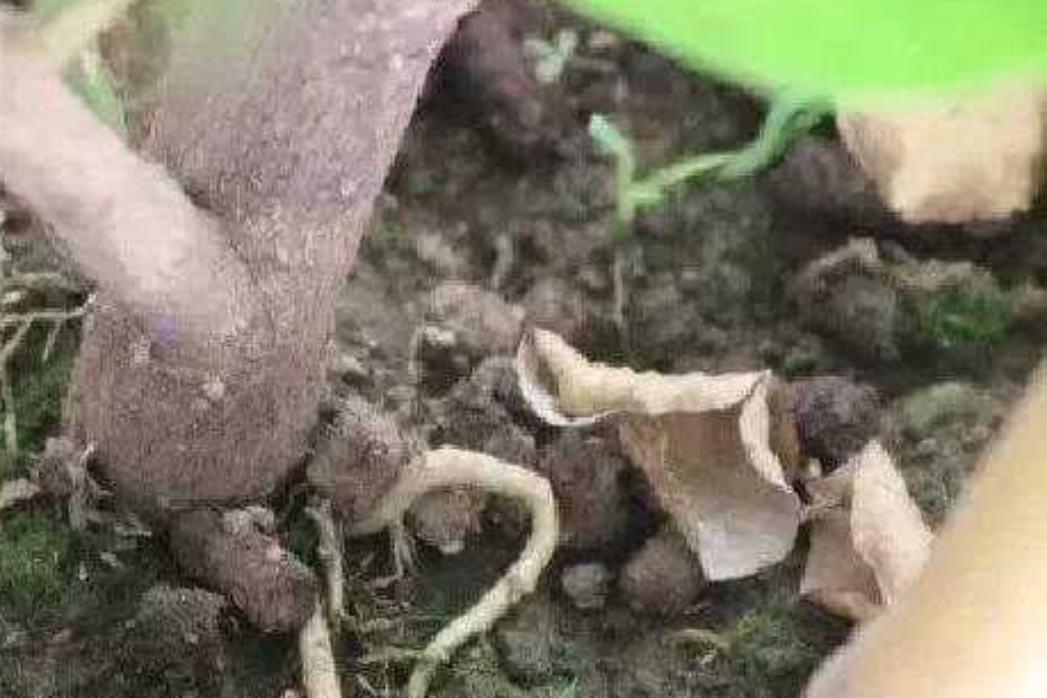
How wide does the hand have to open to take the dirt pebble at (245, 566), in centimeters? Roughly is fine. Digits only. 1
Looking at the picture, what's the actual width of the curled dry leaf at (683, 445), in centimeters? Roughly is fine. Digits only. 2
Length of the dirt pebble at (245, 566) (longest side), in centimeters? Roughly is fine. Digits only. 2
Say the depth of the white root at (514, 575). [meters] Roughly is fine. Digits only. 0.38
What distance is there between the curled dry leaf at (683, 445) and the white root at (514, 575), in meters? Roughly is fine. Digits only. 0.03
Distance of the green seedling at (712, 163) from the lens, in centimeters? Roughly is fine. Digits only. 41
